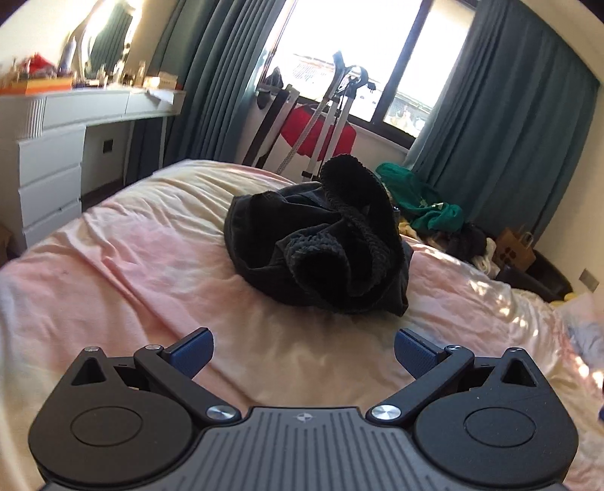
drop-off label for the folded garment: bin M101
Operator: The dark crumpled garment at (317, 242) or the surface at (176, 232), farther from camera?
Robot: the surface at (176, 232)
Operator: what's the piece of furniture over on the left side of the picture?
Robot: it's a white dressing table or desk with drawers.
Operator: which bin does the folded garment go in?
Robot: bin M101
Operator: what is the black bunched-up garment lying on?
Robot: it's lying on the bed, on top of the pastel bedding.
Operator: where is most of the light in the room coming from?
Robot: it's mostly daylight coming in through the big window at the back.
